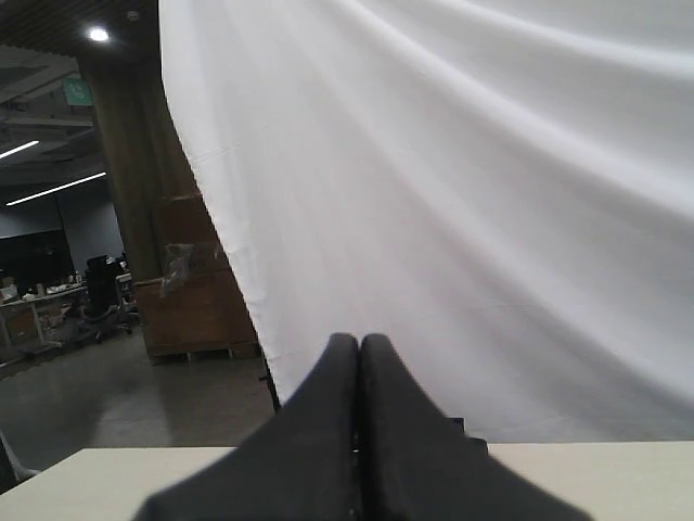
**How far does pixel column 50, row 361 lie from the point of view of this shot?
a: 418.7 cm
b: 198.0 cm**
a

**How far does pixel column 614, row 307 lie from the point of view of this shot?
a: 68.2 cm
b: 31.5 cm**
a

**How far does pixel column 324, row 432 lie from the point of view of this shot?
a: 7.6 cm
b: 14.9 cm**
a

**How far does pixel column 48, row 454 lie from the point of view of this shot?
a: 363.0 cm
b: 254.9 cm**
b

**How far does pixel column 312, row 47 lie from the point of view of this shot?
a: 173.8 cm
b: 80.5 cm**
b

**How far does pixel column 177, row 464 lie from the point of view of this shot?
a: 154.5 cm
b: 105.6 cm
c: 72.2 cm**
c

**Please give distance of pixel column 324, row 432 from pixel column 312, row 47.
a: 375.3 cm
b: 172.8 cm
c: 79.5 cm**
c

